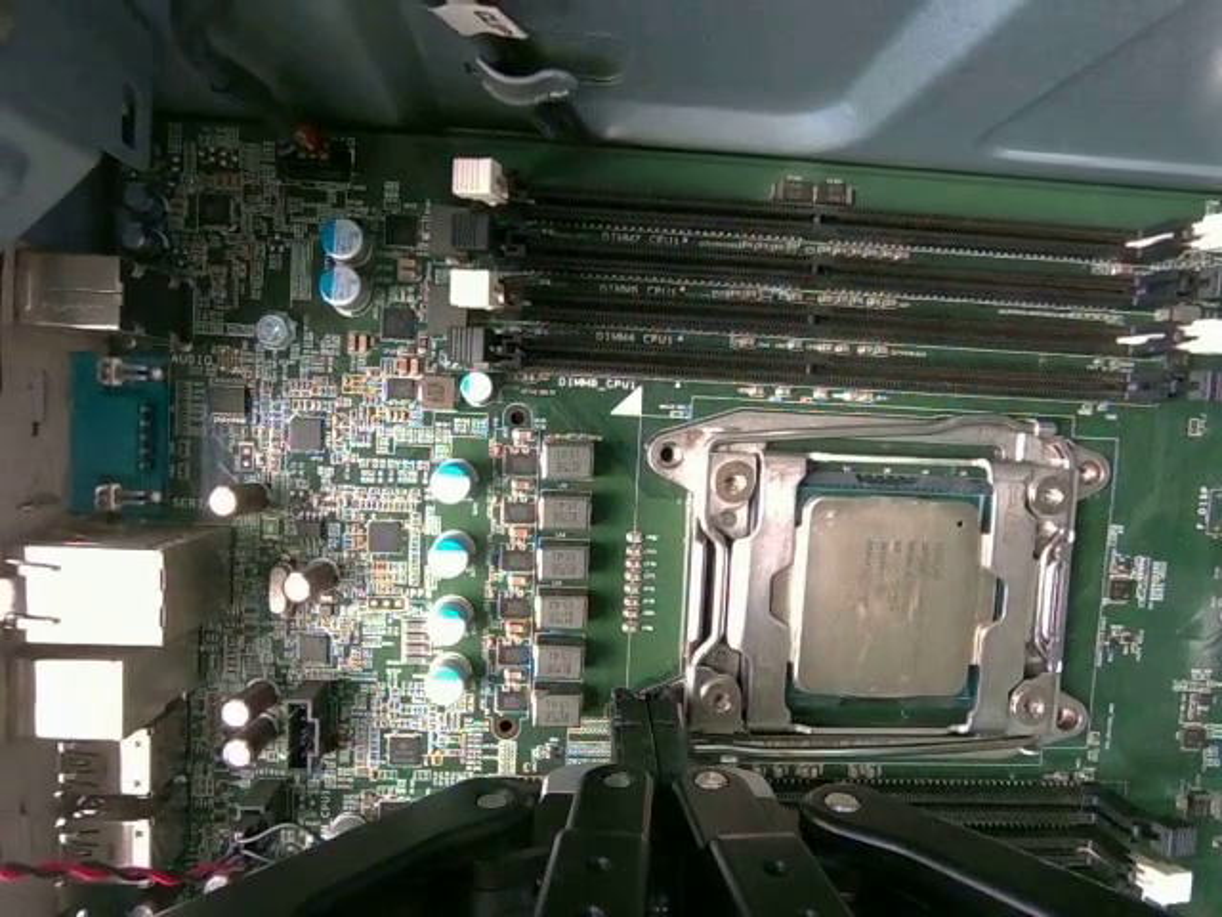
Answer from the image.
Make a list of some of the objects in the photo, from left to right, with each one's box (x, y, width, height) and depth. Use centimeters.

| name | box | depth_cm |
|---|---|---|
| green motherboard | [155, 122, 1067, 793] | 15.7 |
| silver CPU processor | [649, 411, 460, 349] | 16.0 |

